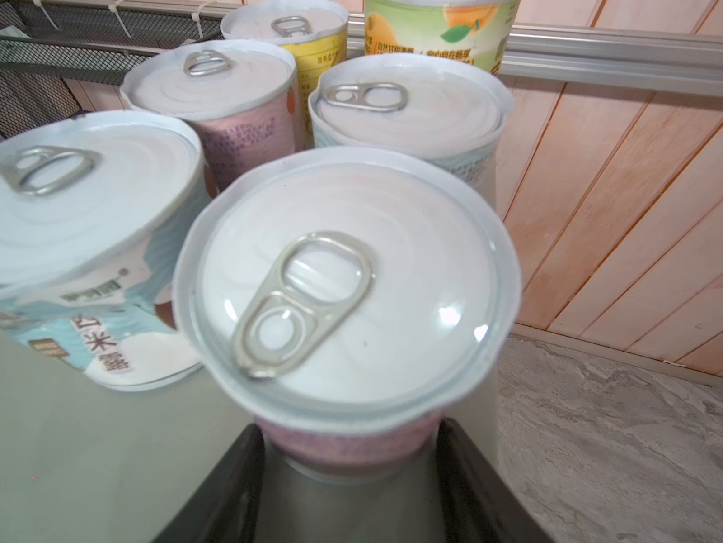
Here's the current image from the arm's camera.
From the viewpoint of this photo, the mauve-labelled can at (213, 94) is 4.7 in away.
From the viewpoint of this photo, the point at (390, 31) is 5.4 in away.
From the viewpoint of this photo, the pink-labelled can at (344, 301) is 2.5 in away.
